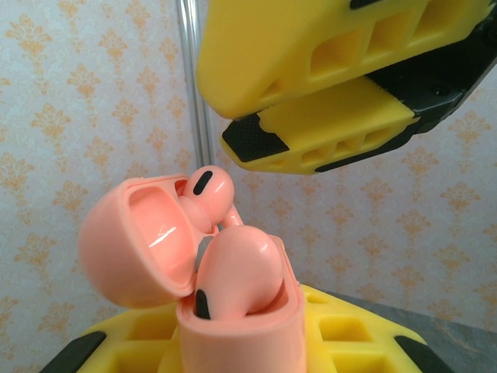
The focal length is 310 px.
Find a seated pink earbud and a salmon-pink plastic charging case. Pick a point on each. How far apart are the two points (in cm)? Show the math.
Seated pink earbud: pixel (238, 283), depth ≈ 4.8 cm
Salmon-pink plastic charging case: pixel (138, 240), depth ≈ 4.2 cm
Difference across the image ≈ 1.6 cm
Depth difference = 4.8 − 4.2 = 0.6 cm
Total distance = √(difference across the image² + depth difference²) = √(1.6² + 0.6²) = 1.7 cm
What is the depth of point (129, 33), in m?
0.58
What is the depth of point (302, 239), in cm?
73.1
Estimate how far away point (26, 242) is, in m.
0.45
